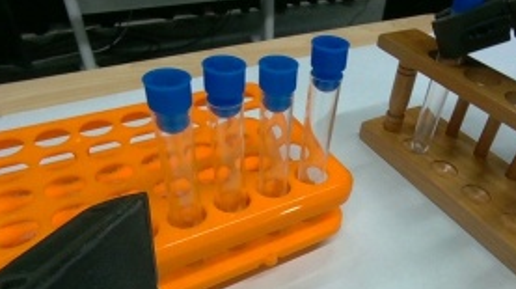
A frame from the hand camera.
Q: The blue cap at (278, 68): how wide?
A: It's about 0.6 in across.
